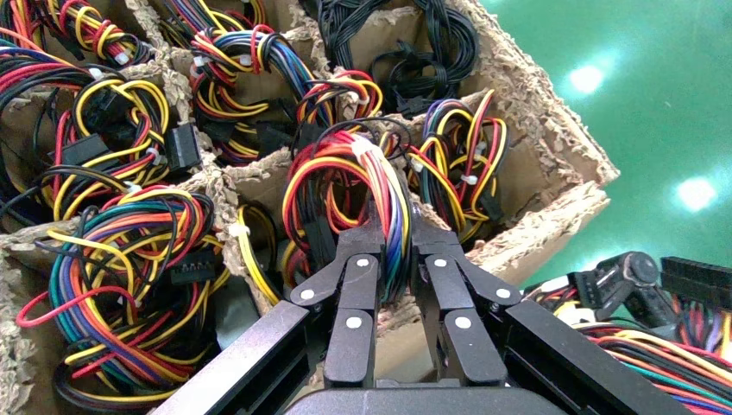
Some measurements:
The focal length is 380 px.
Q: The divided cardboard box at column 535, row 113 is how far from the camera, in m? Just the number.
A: 0.234
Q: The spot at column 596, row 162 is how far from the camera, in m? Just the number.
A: 0.216
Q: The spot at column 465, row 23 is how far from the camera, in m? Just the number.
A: 0.245
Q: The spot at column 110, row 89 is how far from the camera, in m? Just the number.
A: 0.183
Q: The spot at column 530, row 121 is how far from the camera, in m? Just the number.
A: 0.236
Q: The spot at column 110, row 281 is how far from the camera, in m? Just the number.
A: 0.160
